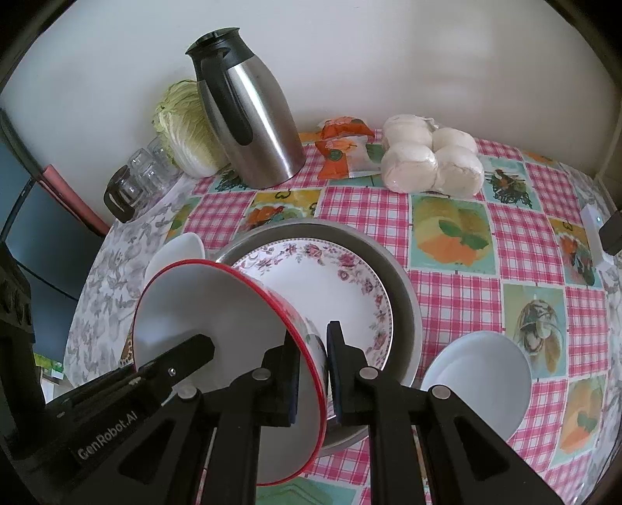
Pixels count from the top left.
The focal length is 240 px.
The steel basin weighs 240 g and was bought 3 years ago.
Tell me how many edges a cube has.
A cube has 12 edges.

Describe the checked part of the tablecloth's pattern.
pink and white gingham

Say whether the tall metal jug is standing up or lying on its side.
The jug is standing upright.

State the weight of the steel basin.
240 g

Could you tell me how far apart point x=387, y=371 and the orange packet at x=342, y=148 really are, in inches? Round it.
Approximately 12 in.

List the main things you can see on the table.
metal jug, cabbage, glass mugs, orange packets, white wrapped bundles, bowls, plate, steel basin

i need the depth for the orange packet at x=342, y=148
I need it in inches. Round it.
The depth is 13 in.

